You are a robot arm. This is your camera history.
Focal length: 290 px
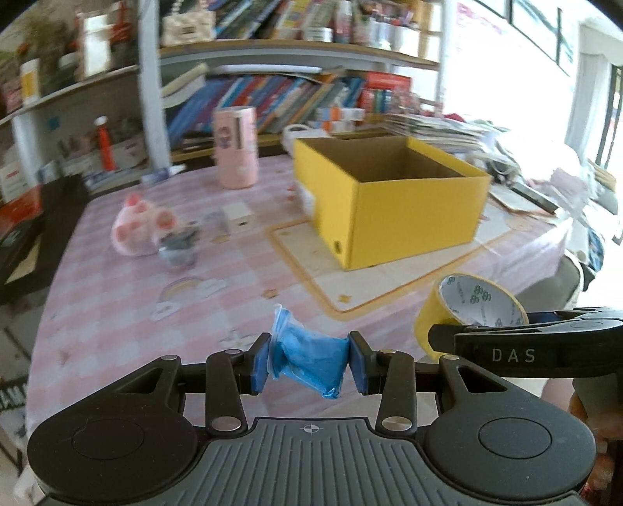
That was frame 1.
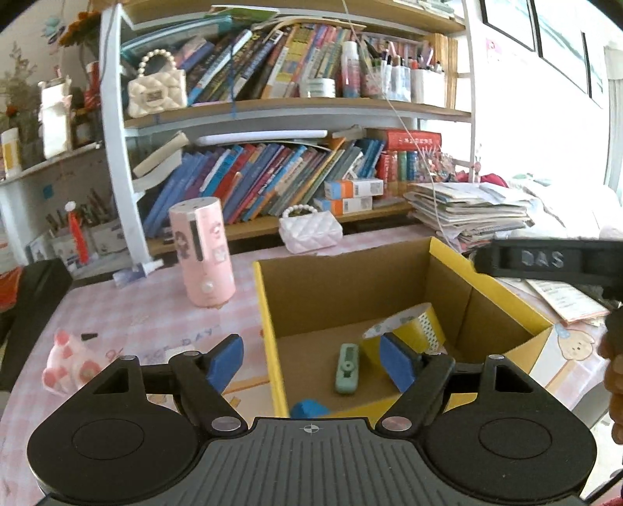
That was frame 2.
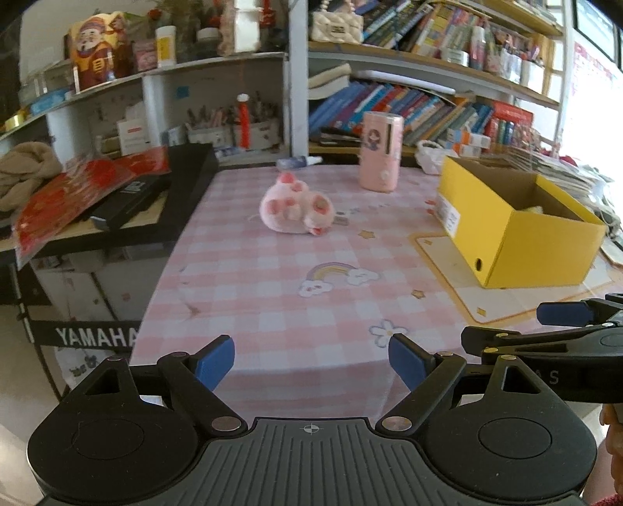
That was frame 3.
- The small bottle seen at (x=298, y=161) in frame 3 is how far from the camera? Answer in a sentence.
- The depth at the small bottle seen at (x=298, y=161) in frame 3 is 66.9 centimetres.
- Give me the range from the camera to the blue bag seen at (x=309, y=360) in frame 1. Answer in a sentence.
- The depth at the blue bag seen at (x=309, y=360) in frame 1 is 12.3 centimetres.
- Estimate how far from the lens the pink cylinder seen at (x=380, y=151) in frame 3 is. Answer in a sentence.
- From the lens, the pink cylinder seen at (x=380, y=151) in frame 3 is about 52.9 centimetres away.
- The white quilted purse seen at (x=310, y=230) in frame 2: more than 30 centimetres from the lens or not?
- yes
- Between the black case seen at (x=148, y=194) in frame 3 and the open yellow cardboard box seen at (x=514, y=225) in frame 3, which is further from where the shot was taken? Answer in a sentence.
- Between the open yellow cardboard box seen at (x=514, y=225) in frame 3 and the black case seen at (x=148, y=194) in frame 3, the greater distance from the camera belongs to the black case.
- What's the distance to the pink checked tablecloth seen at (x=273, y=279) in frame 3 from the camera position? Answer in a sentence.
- Seen from the camera, the pink checked tablecloth seen at (x=273, y=279) in frame 3 lies at a depth of 35.1 centimetres.
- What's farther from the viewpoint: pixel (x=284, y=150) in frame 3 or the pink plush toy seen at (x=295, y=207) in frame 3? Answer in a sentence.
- Between pixel (x=284, y=150) in frame 3 and the pink plush toy seen at (x=295, y=207) in frame 3, the one lying at greater depth is pixel (x=284, y=150) in frame 3.
